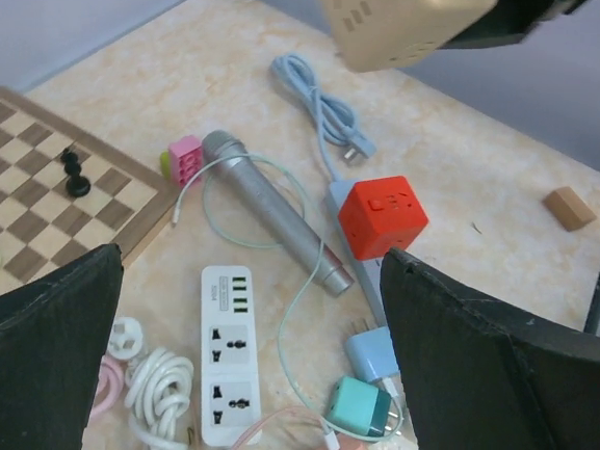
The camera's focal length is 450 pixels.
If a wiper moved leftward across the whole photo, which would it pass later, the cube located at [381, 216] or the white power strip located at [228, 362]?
the white power strip
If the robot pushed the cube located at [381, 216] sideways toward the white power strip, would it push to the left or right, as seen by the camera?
left
